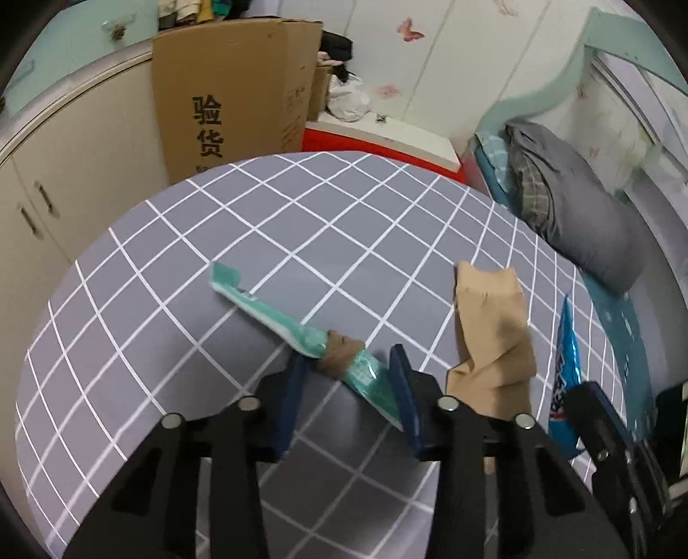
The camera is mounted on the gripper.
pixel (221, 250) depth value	6.0 in
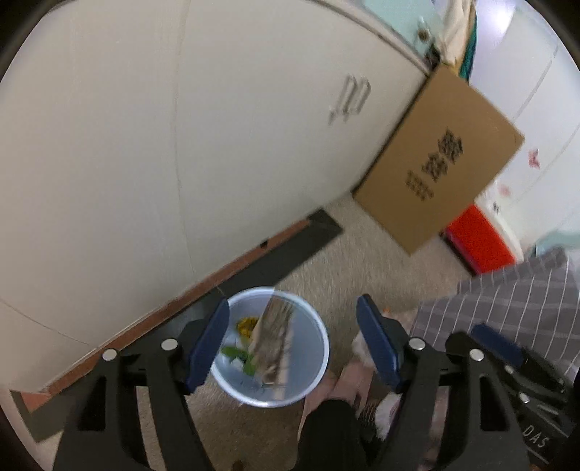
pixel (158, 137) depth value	8.4 in
